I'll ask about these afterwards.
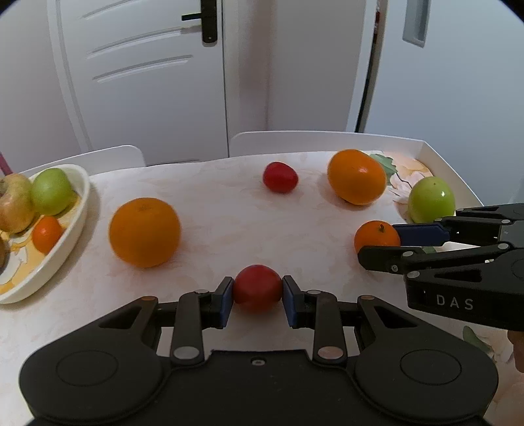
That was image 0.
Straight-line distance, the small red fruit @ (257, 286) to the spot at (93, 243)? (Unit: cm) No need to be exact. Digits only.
17
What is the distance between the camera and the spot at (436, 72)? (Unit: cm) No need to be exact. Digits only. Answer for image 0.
26
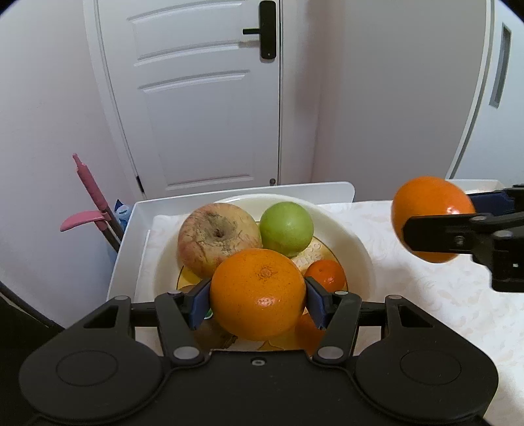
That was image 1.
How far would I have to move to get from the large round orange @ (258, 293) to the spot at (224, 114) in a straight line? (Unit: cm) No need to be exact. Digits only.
105
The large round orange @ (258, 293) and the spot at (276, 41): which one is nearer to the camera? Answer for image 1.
large round orange @ (258, 293)
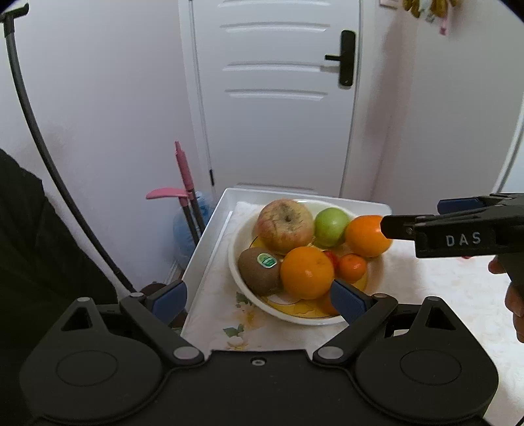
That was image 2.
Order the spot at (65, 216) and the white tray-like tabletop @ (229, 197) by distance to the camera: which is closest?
white tray-like tabletop @ (229, 197)
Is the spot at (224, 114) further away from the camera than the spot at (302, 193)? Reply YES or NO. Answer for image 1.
YES.
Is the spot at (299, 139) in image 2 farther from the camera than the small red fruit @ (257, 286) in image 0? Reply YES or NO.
YES.
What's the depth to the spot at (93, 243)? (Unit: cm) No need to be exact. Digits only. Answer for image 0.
19
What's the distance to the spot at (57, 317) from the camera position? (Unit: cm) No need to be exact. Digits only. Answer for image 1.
51
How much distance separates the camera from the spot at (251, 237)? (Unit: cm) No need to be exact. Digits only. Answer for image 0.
20
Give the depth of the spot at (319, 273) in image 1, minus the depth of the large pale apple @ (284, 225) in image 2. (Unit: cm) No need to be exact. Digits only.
-8
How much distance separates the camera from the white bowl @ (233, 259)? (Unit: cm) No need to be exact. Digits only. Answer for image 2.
28
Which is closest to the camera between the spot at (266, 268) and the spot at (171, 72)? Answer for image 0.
spot at (266, 268)
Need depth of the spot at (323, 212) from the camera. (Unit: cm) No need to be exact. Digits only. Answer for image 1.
25
